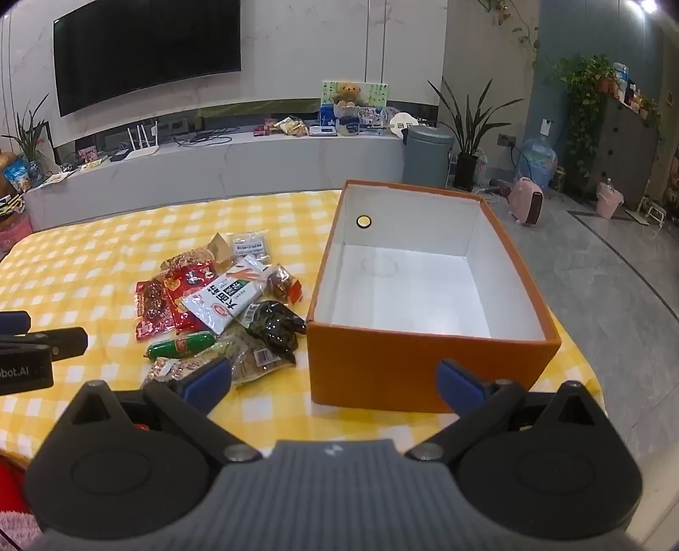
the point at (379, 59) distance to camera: 1461 mm
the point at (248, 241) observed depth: 491 mm
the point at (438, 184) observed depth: 1537 mm
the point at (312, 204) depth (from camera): 634 mm
